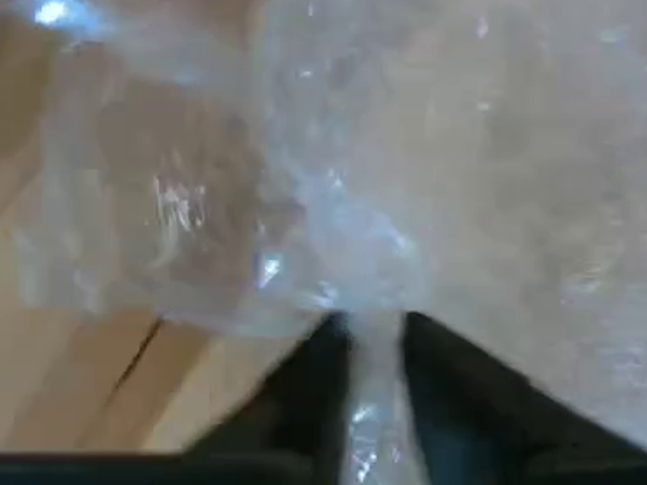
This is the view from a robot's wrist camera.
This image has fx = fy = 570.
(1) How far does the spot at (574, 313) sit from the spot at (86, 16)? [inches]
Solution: About 5.3 inches.
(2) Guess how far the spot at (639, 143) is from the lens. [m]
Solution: About 0.153 metres.
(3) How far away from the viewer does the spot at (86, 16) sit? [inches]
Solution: About 4.8 inches.
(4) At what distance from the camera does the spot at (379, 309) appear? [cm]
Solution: About 13.2 centimetres.
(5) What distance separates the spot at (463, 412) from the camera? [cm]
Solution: About 7.2 centimetres.
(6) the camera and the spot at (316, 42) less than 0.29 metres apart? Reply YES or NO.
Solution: YES.
